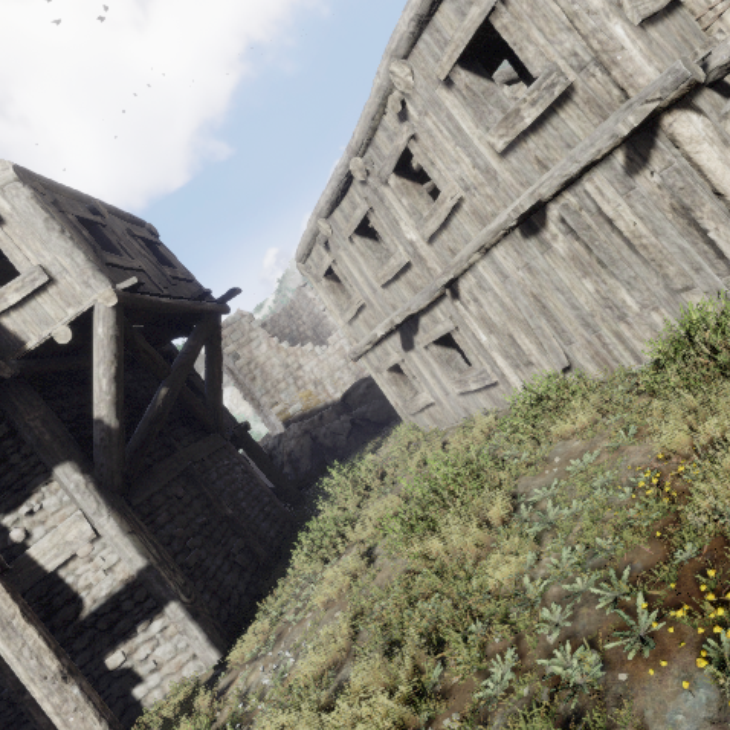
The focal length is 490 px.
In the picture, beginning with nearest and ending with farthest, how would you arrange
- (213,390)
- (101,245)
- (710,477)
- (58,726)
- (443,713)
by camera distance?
(710,477) < (443,713) < (58,726) < (101,245) < (213,390)

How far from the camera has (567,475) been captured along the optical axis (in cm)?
537

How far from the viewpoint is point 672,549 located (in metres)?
3.41

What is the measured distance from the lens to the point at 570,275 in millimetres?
6330

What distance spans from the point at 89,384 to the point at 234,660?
5937 mm

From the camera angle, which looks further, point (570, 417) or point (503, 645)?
point (570, 417)

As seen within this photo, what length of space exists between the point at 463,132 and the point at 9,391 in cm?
822

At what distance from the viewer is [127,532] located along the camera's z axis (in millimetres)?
8555

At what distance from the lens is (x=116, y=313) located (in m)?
8.56

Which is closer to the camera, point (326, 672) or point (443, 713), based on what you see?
point (443, 713)

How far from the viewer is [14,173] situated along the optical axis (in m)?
8.47

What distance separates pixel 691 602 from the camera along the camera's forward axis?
2965mm

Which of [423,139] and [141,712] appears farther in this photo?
[141,712]

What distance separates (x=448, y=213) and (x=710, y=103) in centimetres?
364

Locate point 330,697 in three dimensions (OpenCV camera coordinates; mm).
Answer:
(-279, 3029, 4881)

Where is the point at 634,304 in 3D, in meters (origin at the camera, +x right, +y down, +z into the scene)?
(3.44, -0.78, 5.86)

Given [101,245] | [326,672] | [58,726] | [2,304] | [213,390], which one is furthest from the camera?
[213,390]

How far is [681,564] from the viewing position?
3.24 metres

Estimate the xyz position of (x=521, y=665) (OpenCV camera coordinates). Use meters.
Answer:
(1.12, 2.08, 3.55)

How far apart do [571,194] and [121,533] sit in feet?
27.8

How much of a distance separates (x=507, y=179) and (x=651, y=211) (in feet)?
6.33

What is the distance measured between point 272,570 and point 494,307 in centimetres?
732

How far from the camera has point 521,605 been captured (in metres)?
4.05
